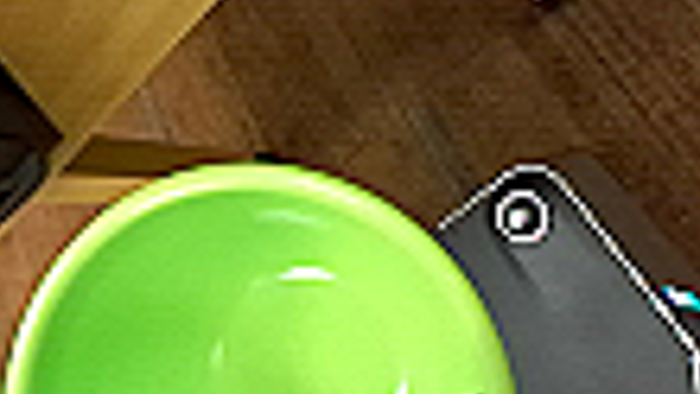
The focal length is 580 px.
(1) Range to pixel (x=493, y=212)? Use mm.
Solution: 614mm
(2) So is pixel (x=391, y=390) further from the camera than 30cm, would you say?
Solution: no
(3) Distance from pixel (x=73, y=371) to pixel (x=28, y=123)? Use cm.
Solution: 24.3cm
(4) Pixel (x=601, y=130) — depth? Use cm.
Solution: 80.8cm
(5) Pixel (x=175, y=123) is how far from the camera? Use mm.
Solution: 1432mm
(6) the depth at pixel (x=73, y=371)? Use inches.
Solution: 5.8in
